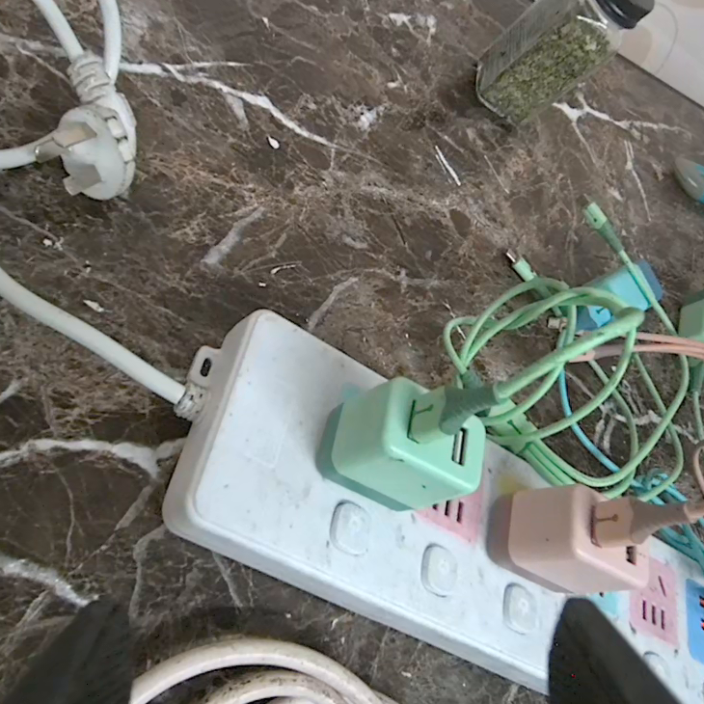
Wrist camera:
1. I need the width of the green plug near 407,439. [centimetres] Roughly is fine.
about 5 centimetres
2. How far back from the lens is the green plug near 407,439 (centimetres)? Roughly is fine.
about 20 centimetres
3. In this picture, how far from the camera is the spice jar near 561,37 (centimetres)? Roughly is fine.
about 38 centimetres
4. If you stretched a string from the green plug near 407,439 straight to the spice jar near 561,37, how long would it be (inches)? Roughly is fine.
about 11 inches
